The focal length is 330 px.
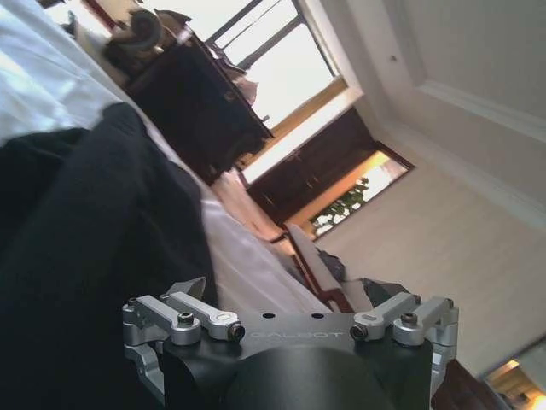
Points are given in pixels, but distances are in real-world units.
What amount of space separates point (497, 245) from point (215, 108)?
309.2 cm

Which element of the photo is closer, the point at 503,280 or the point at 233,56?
the point at 503,280

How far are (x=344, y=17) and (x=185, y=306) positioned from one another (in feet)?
15.61

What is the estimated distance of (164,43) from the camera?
10.074 ft

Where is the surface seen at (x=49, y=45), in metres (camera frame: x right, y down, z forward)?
(-0.272, -0.201, 0.410)

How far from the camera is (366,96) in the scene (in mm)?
4767

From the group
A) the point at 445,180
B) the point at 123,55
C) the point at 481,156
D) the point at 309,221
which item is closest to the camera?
the point at 123,55

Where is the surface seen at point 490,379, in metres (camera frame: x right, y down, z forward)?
(1.813, 1.409, 2.713)

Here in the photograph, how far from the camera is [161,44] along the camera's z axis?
2.97 meters

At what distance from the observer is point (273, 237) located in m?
4.33

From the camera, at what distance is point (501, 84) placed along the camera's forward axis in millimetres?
2806

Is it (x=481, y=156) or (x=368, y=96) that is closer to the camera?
(x=481, y=156)

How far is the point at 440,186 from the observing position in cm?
411.6

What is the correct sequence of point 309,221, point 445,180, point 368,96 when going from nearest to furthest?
point 445,180 → point 368,96 → point 309,221

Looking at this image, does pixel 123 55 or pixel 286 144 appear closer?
pixel 123 55

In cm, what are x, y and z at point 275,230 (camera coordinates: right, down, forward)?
(9.0, 32.8, 489.4)

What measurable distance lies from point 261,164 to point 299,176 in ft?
2.02

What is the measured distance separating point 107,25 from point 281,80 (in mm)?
2439

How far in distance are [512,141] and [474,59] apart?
0.81m

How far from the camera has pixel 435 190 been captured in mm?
4122

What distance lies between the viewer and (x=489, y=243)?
3388 millimetres

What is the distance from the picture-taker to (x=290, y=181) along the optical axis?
5.09m

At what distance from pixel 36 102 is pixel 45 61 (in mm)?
123
